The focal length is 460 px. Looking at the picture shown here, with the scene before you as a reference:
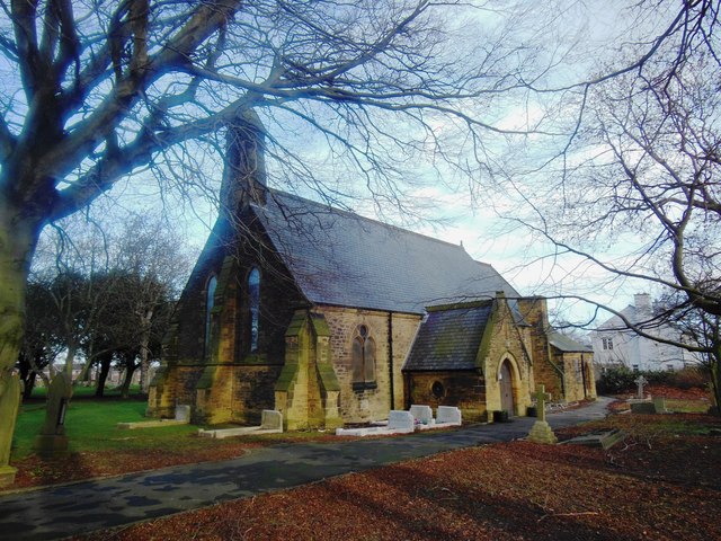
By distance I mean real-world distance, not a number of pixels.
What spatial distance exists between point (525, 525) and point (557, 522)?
0.49 meters

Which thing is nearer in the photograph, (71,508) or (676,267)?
(71,508)

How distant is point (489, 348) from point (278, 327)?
914 centimetres

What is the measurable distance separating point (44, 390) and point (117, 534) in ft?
220

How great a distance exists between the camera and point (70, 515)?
23.5 ft

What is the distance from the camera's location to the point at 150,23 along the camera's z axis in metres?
5.30

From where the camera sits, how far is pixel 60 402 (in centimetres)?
1321

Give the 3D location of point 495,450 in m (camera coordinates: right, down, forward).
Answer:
(3.50, 4.67, 12.04)

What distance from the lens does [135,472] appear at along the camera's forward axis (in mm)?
10188

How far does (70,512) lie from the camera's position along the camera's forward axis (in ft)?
24.1

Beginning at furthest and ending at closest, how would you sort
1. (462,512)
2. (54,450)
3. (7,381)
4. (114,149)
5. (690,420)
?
(690,420) > (54,450) > (462,512) > (114,149) > (7,381)

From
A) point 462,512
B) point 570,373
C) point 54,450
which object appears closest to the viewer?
point 462,512

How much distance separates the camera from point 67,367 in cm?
2527

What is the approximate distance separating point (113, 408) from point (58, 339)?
11.4 m

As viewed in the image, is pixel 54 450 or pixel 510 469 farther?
pixel 54 450

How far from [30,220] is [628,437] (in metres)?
15.8

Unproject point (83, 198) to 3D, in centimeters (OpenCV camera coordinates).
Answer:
(-306, -79, 512)

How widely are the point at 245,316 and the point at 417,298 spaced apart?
9219mm

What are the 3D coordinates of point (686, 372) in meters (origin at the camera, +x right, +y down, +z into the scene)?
(26.91, 8.41, 38.19)

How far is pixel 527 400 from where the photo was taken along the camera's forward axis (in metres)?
23.1

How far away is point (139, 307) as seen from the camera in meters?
34.5

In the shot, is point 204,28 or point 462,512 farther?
point 462,512

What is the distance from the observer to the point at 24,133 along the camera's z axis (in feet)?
15.3
